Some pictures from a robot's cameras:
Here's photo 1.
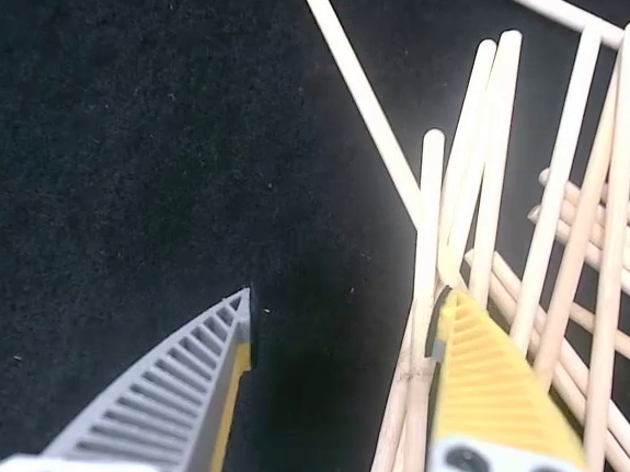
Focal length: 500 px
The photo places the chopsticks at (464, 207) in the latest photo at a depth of 6.1 in.
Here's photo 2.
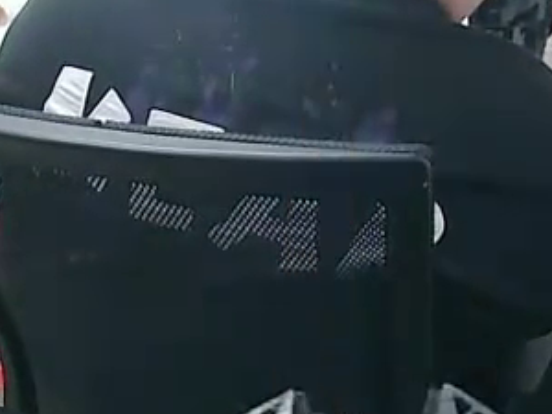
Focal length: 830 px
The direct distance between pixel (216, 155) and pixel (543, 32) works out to 19.3 in.
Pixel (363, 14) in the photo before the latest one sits 6.5 in from the camera.
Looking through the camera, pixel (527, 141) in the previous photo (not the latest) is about 6.3 in away.
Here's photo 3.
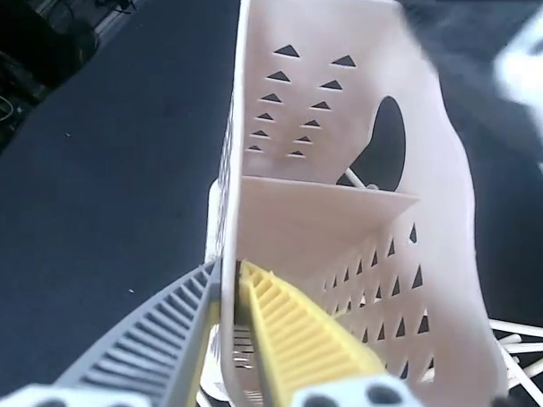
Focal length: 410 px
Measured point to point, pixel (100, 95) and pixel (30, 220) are 5.0 in apart.
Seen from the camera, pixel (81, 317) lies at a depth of 13.0 in.
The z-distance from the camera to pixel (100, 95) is 14.6 in.
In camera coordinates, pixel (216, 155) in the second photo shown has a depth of 16.3 in.
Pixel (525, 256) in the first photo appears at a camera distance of 6.0 in.
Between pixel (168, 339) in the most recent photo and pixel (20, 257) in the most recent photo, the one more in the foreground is pixel (168, 339) in the most recent photo.
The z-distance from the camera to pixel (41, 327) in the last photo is 13.2 in.
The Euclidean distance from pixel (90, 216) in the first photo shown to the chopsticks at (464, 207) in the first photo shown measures 4.4 in.
